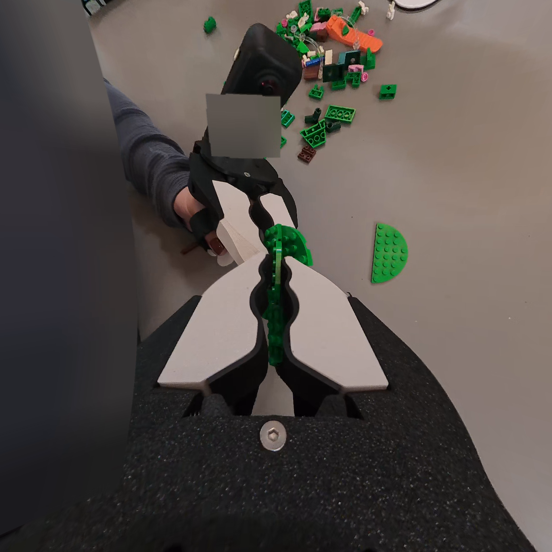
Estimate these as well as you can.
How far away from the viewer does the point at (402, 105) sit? 0.256 m
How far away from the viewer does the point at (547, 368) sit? 0.203 m
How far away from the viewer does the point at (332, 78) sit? 0.271 m
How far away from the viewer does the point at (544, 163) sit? 0.219 m
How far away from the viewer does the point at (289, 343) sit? 0.075 m
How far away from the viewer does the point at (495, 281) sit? 0.219 m
